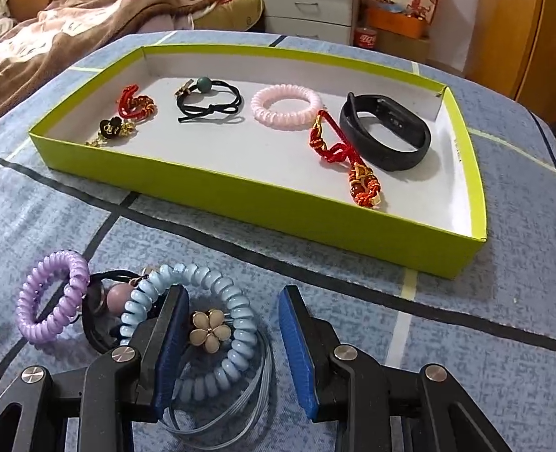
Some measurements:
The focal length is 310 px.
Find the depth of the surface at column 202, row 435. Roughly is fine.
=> 93 millimetres
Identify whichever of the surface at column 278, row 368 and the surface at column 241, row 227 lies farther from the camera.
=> the surface at column 241, row 227
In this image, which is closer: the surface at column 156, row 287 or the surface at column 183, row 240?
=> the surface at column 156, row 287
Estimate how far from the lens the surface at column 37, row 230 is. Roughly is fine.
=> 145 millimetres
